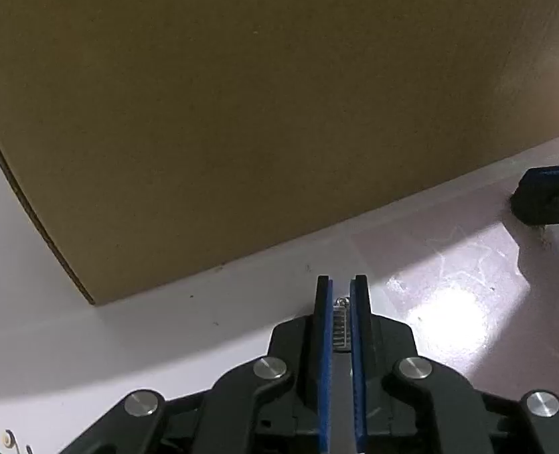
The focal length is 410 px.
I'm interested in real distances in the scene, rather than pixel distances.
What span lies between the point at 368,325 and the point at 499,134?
110mm

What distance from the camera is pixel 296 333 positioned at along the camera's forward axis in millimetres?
97

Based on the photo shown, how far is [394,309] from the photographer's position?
0.422 feet

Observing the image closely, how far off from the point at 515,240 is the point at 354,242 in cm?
6.6

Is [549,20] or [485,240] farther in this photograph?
[485,240]

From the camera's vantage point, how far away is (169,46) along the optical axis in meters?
0.072

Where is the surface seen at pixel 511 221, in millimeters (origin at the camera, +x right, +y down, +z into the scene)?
(95, -1, 150)

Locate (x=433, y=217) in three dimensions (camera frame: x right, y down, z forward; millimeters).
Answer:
(60, -3, 152)

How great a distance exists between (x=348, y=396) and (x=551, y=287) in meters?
0.089

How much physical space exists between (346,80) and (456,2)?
1.44 inches

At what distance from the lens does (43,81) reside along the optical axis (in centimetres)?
6.7

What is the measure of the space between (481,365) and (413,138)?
0.078m

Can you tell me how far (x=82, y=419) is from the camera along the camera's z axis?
0.104 m

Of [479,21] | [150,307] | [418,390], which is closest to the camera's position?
[418,390]

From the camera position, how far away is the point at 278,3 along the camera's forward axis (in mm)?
73

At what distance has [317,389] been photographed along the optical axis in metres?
0.078

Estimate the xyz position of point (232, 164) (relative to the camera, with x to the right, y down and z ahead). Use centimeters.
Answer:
(-1.2, -1.6, 10.4)

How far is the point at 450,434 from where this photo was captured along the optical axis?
0.198 ft

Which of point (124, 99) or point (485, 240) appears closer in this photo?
point (124, 99)

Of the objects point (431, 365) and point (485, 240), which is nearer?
point (431, 365)

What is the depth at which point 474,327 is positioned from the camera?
12.3 centimetres

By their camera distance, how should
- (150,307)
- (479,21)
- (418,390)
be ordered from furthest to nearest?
(150,307) > (479,21) > (418,390)

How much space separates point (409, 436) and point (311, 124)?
77 millimetres
